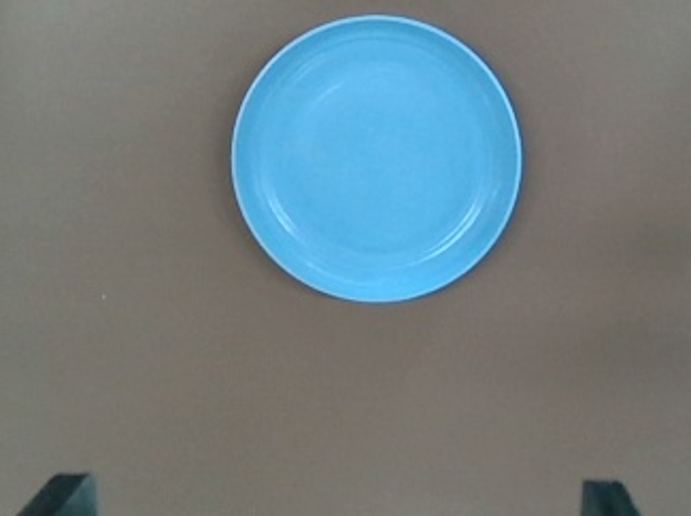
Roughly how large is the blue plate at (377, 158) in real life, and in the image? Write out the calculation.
Physical size: about 20.3 cm
Opposite edges: (230, 159), (521, 159)
Size in pixels = 521 - 230 = 291 px
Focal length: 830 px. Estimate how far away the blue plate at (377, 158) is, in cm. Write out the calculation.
Depth = focal length * physical size / size in pixels = 830 * 20.3 / 291 = 57.9 cm
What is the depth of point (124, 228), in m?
0.598
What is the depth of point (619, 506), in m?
0.134
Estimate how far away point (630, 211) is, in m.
0.598
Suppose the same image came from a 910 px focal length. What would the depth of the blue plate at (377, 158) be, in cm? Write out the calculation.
Depth = focal length * physical size / size in pixels = 910 * 20.3 / 291 = 63.5 cm
